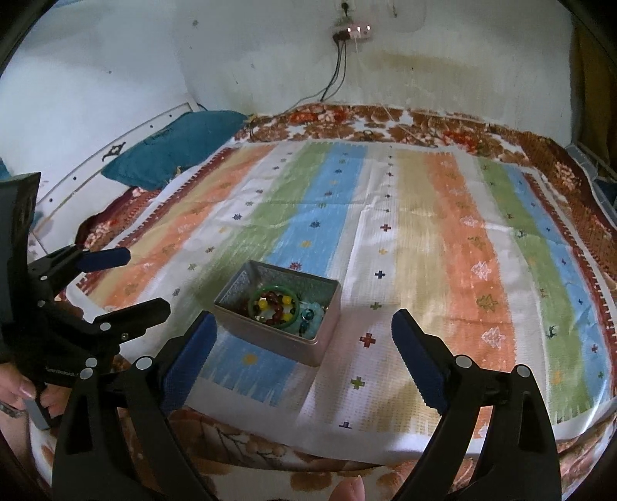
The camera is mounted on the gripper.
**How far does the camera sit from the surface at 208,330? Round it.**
Roughly 10 centimetres.

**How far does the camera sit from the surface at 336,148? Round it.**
Roughly 74 centimetres.

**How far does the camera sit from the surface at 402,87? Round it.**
Roughly 79 centimetres.

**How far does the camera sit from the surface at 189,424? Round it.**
Roughly 17 centimetres.

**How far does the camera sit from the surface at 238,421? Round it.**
Roughly 21 centimetres.

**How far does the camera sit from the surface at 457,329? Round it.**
Roughly 27 centimetres.

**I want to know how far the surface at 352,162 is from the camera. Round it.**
About 66 centimetres from the camera.

